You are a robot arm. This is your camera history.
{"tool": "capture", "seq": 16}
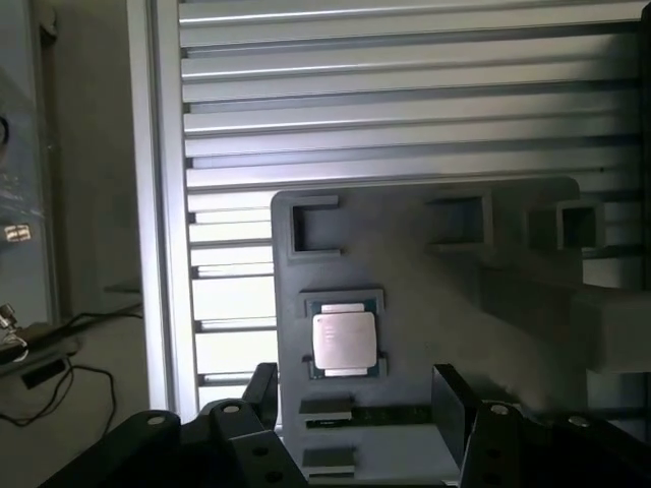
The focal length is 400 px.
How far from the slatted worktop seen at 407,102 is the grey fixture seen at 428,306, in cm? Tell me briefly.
Roughly 14.5 cm.
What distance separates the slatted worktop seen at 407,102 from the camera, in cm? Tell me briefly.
Depth: 28.2 cm.
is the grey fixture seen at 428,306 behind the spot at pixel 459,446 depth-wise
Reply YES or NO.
YES
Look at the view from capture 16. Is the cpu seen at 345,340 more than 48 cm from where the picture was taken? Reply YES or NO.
NO
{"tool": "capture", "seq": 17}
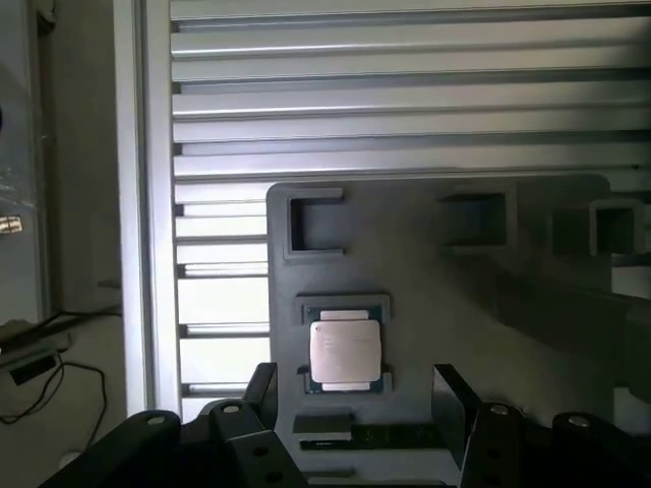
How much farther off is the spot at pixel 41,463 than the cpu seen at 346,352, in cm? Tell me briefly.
Around 87.6 cm, I think.
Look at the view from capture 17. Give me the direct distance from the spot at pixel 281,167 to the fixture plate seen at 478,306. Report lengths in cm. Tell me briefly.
Looks like 15.2 cm.
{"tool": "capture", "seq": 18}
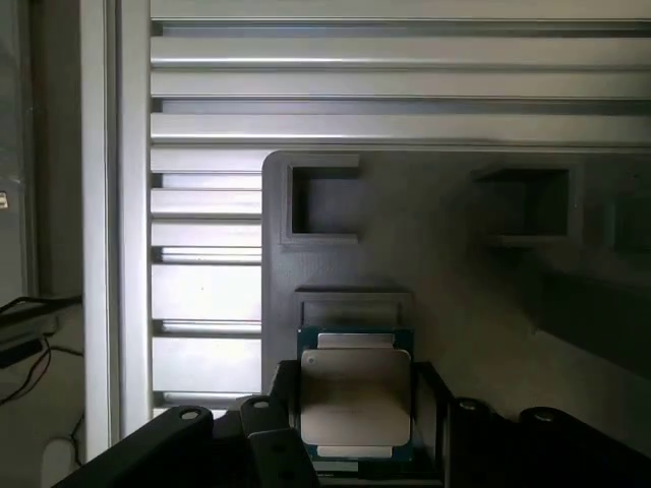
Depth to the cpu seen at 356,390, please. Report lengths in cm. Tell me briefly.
The camera is 14.1 cm from the cpu seen at 356,390.
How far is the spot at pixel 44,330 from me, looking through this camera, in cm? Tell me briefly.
About 105.4 cm.
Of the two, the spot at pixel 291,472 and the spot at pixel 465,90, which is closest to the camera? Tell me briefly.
The spot at pixel 291,472, it seems.
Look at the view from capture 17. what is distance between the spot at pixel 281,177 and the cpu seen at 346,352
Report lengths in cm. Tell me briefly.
It comes to 11.6 cm.
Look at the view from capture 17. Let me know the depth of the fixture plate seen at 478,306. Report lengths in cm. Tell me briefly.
Roughly 24.9 cm from the viewpoint.
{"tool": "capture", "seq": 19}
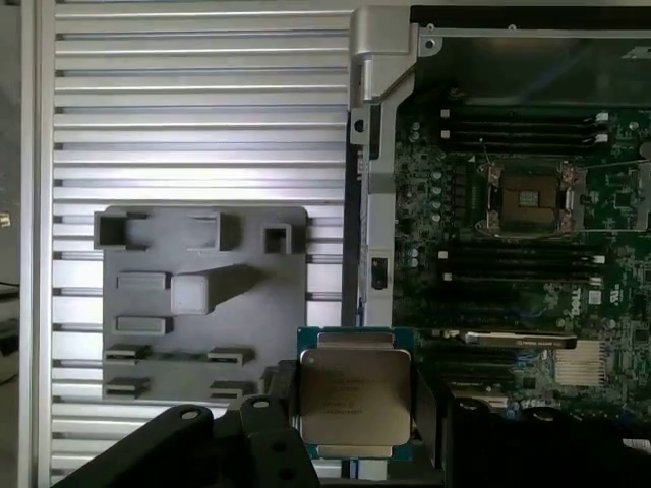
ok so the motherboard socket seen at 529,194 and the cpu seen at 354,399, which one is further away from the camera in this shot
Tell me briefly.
The more distant is the motherboard socket.
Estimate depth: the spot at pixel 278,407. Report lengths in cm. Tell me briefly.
Looks like 10.3 cm.
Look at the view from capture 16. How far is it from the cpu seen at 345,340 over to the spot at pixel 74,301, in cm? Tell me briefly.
Best guess: 110.8 cm.
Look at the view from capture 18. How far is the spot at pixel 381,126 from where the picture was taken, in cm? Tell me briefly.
The camera is 20.7 cm from the spot at pixel 381,126.
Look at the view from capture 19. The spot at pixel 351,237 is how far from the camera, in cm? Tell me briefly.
Estimated at 40.2 cm.
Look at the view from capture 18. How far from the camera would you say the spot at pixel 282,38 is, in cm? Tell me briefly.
I'd estimate 20.6 cm.
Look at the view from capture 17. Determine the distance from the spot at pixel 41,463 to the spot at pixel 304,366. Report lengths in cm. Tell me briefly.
That's roughly 128.3 cm.
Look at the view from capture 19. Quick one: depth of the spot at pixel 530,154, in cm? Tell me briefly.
The camera is 39.2 cm from the spot at pixel 530,154.
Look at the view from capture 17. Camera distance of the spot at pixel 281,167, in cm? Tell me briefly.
25.6 cm from the camera.
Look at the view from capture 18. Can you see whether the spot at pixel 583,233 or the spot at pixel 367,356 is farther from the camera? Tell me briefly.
The spot at pixel 583,233 sits farther back.
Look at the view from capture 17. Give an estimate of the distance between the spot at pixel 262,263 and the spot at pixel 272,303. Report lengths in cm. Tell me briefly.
It's about 2.7 cm.
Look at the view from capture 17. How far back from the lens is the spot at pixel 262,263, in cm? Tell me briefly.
Around 25.8 cm.
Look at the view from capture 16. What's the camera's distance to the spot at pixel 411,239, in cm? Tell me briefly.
The camera is 27.7 cm from the spot at pixel 411,239.
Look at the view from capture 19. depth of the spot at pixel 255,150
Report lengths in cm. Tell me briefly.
42.0 cm from the camera.
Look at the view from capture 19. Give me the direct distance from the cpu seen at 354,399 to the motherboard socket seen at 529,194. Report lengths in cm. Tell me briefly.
My estimate is 33.3 cm.
